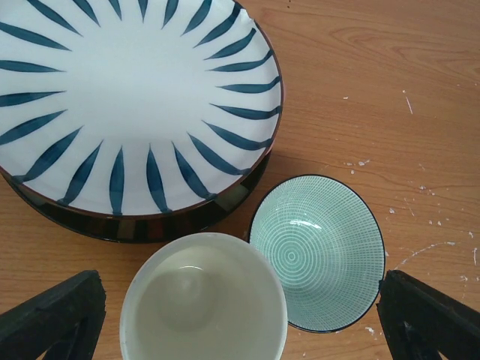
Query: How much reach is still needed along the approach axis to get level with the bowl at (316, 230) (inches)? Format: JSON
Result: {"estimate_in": 5.9}
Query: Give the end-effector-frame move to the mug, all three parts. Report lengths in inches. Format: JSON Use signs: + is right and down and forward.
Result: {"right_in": -1.1, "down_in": 4.5, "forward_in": 4.0}
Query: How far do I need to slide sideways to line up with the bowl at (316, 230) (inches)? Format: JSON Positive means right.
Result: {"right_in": 2.6}
